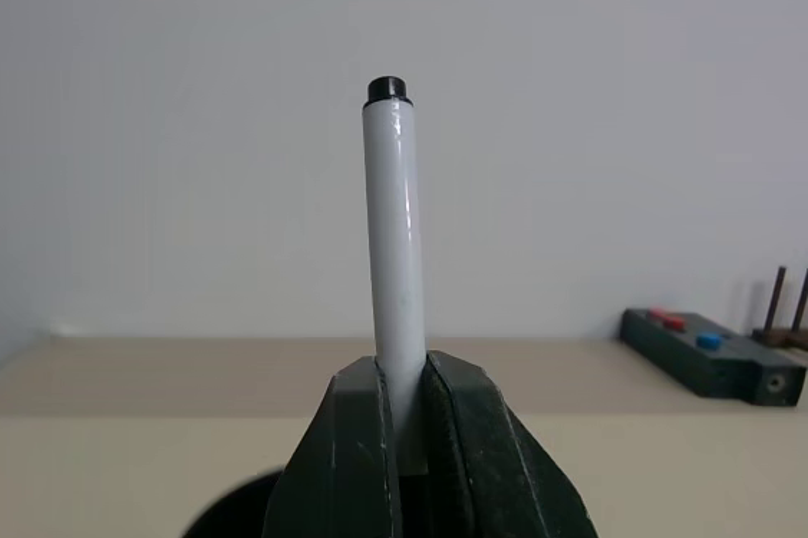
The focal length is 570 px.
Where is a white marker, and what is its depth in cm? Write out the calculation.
Position in the image: (392, 227)
Opposite edges: (386, 78), (404, 425)
Span in the image = sqrt((404 - 386)**2 + (425 - 78)**2) = 347 px
True span ~ 5.8 cm
Depth = focal length * true span / span in the image = 570 * 5.8 / 347 = 9.5 cm
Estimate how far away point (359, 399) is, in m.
0.08
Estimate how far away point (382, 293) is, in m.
0.09
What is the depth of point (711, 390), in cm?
50.9
